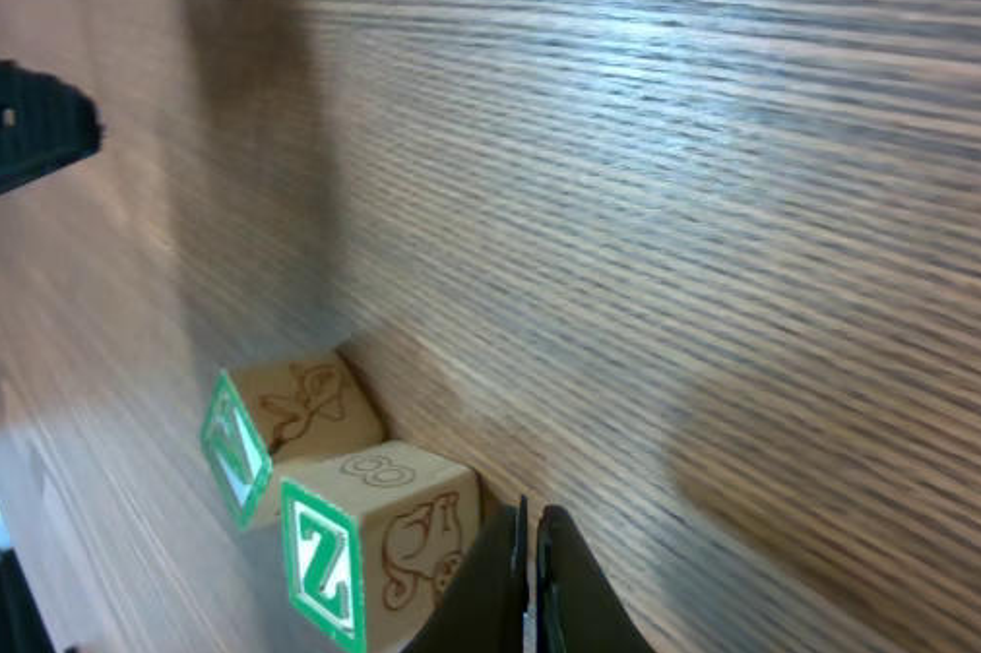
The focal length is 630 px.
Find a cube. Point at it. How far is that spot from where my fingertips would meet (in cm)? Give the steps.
Where the fingertips would meet: pixel (529, 534), depth ≈ 9.5 cm
Cube: pixel (289, 419), depth ≈ 14.4 cm
Forward = object depth − fingertip depth = 14.4 − 9.5 = 4.9 cm
Right of the fingertips ≈ -5.5 cm
Down from the fingertips ≈ -0.8 cm
Straight-line distance = √(forward² + right² + down²) = √(4.9² + (-5.5)² + (-0.8)²) = 7.4 cm
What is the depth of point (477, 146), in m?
0.124
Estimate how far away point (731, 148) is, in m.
0.091
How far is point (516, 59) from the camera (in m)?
0.115
